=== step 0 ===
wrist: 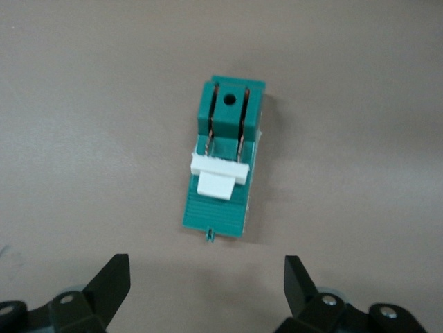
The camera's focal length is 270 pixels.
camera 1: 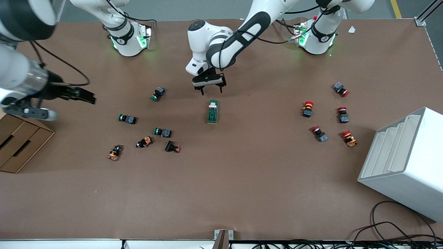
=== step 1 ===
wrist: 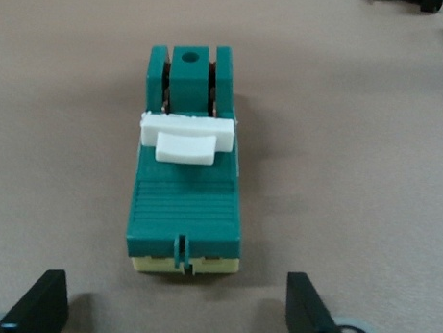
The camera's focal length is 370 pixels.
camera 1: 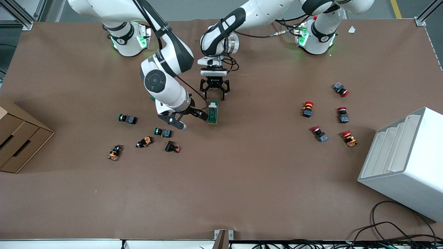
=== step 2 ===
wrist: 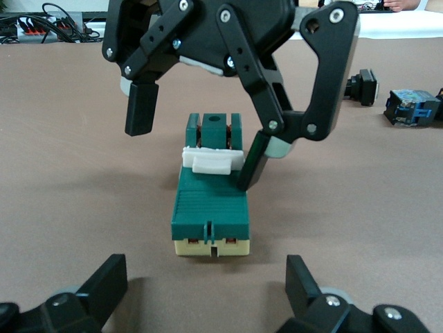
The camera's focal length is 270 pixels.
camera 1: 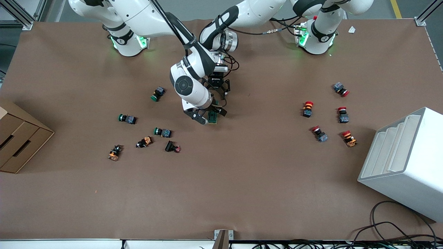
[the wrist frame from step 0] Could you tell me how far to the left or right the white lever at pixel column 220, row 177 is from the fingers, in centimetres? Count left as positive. -0.8
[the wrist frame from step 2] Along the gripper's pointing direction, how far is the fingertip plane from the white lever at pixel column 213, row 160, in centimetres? 0.6
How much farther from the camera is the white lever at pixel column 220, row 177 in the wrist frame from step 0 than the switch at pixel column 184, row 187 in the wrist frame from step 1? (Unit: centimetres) 2.5
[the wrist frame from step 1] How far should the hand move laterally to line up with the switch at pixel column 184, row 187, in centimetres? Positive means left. -0.5
